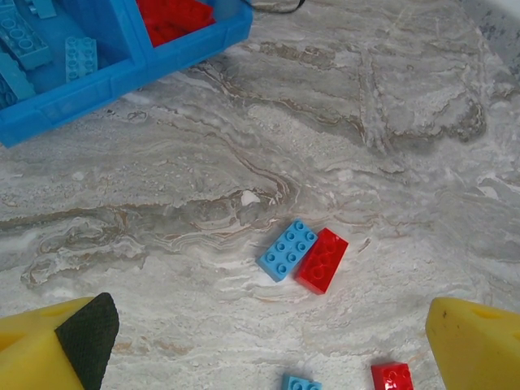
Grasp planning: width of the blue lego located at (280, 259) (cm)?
3.1cm, roughly.
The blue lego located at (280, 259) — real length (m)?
Estimated 0.066m.
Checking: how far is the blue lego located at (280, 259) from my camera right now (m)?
0.327m from the camera.
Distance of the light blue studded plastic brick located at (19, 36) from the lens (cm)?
Its depth is about 33.7cm.
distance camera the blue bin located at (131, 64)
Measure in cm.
Somewhere near 32.4cm.
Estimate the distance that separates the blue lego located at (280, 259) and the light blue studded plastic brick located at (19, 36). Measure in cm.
36.5cm
